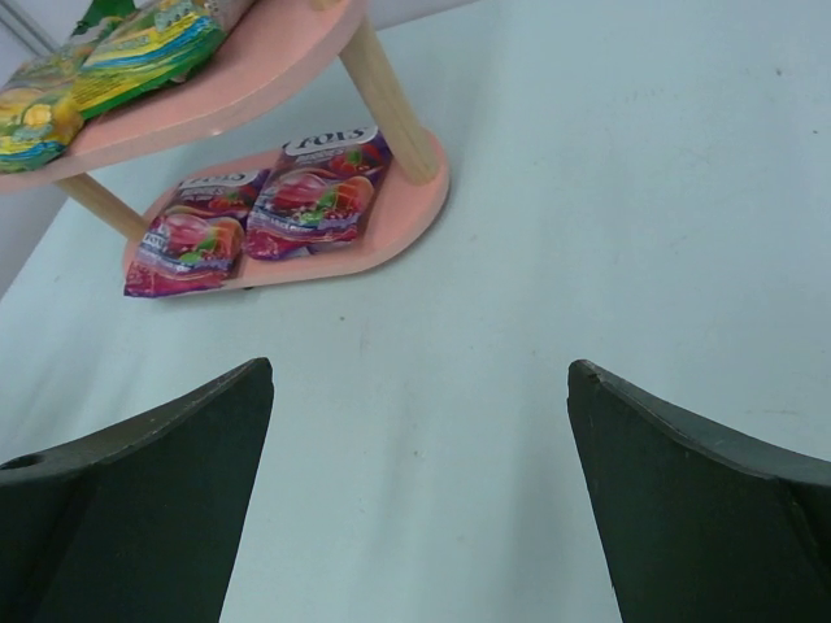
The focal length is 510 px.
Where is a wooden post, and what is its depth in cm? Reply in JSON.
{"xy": [368, 65], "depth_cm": 34.7}
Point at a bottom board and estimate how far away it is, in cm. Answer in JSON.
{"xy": [405, 208], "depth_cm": 42.8}
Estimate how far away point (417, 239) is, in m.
0.440
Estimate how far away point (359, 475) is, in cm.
35.2
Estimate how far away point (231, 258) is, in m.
0.462
